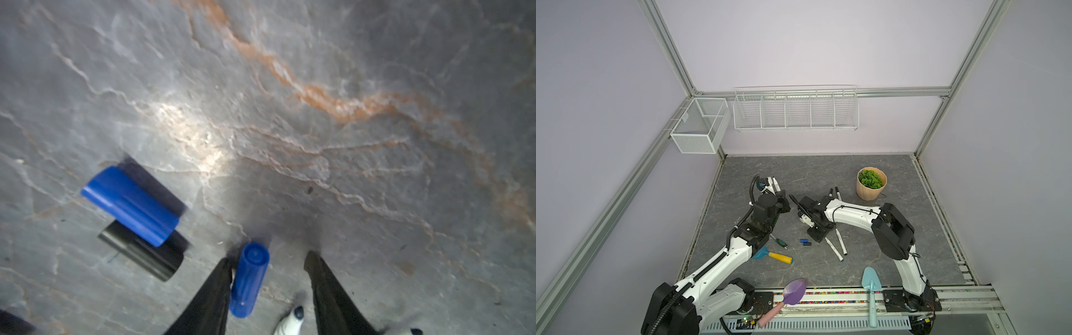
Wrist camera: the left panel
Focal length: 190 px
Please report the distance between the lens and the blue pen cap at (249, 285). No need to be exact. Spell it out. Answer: Eight centimetres.
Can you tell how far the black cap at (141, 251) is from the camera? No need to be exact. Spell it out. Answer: Eight centimetres.
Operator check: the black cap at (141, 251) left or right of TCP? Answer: Left.
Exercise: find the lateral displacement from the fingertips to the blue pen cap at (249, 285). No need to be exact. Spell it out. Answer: One centimetre left.
